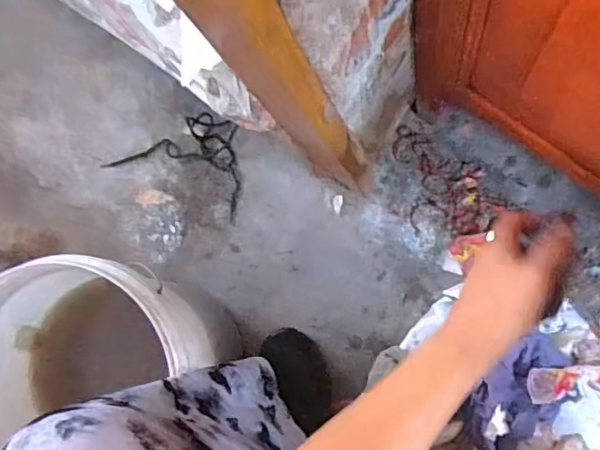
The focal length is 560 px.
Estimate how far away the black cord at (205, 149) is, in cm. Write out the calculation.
Edges: (101, 166), (233, 221)
True size ~ 20.4 cm
Apparent size = sqrt((233 - 101)**2 + (221 - 166)**2) = 143 px
Distance = focal length * true size / apparent size = 560 * 20.4 / 143 = 79.9 cm
